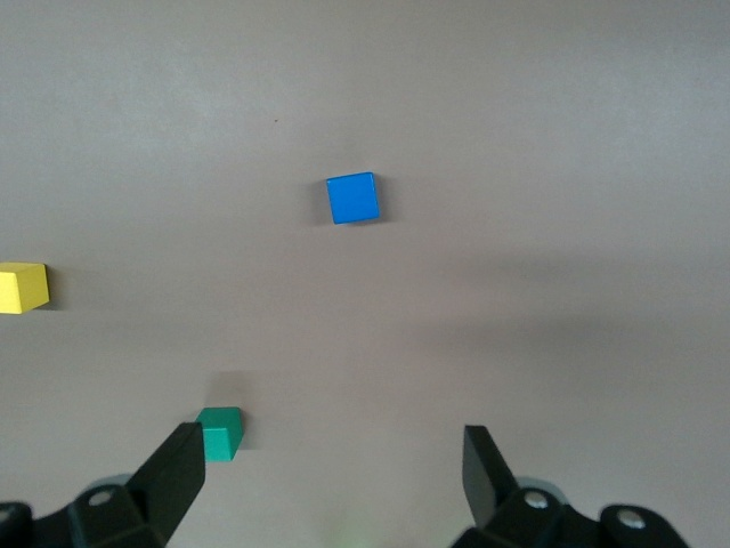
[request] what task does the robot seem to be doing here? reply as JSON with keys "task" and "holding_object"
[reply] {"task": "likely picking up or sorting coloured blocks", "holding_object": false}
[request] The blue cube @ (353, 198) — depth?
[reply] 47.3 cm
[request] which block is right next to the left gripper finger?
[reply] the teal green one
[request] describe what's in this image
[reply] A wrist camera view of a plain grey surface with a few small coloured blocks spread out on it and two black gripper fingers at the bottom edge.
